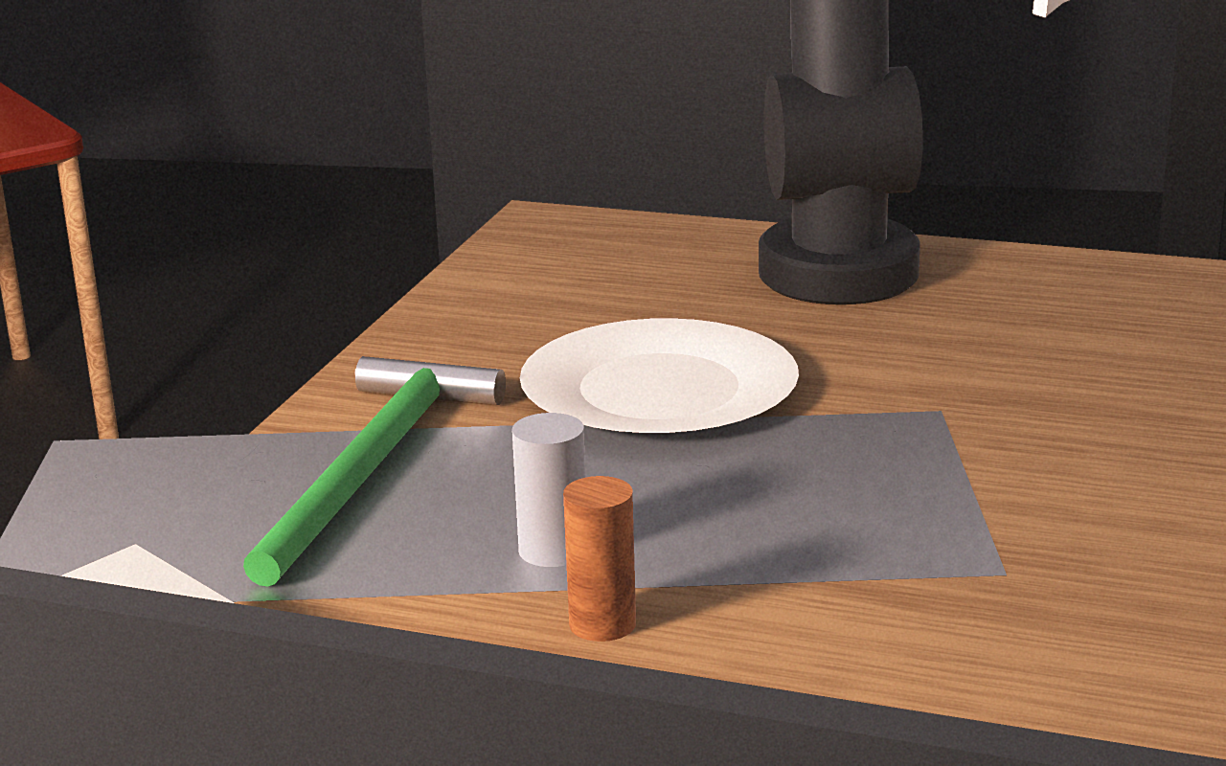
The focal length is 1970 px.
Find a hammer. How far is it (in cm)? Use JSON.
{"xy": [369, 449], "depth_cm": 134.5}
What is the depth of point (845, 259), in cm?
161.2
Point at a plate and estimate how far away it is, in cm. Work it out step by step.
Position in the image: (659, 375)
Edge pixels: (520, 375), (798, 375)
Span in the image = 798 − 520 = 278 px
Real span ≈ 20.7 cm
Depth = focal length × real span ÷ span in the image = 1970 × 20.7 ÷ 278 = 146.7 cm
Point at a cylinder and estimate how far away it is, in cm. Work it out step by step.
Position in the image: (600, 557)
Edge pixels: (597, 476), (602, 640)
Span in the image = √((602 − 597)² + (640 − 476)²) = 164 px
Real span ≈ 9.7 cm
Depth = focal length × real span ÷ span in the image = 1970 × 9.7 ÷ 164 = 116.5 cm
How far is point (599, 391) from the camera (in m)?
1.465
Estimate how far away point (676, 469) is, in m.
1.354
